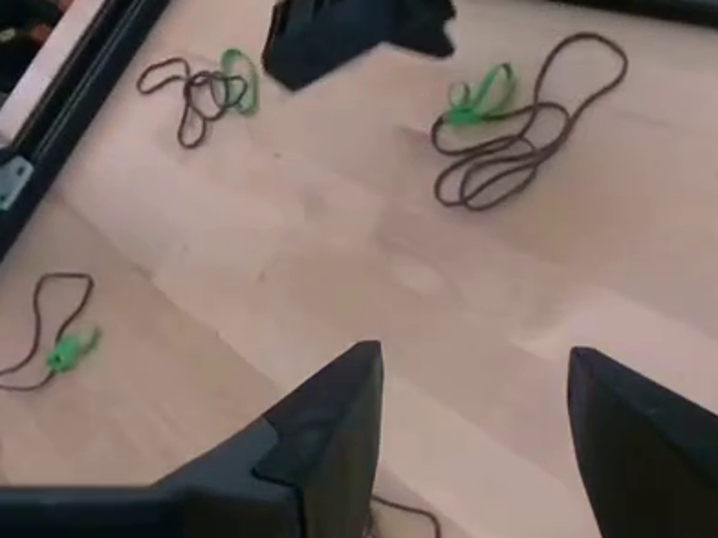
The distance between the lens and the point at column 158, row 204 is 51.1 cm.
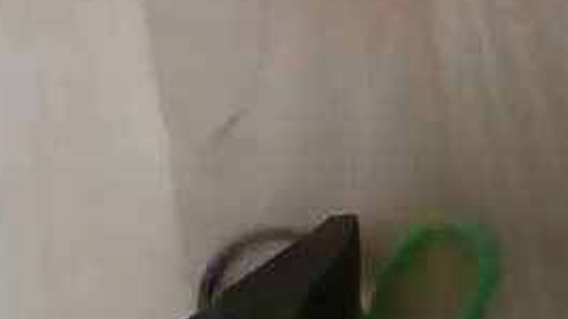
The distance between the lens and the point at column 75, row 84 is 12.7 cm.
